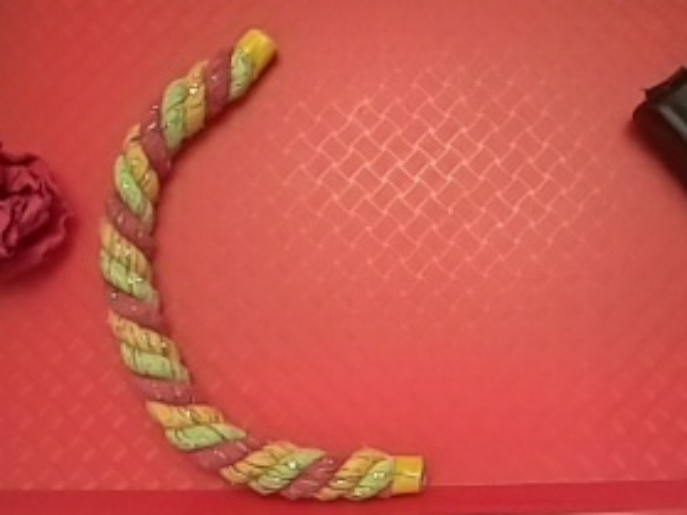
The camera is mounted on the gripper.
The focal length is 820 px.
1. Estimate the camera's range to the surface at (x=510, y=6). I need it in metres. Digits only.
0.304
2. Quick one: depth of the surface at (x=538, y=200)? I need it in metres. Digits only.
0.294
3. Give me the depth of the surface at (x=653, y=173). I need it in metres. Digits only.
0.293
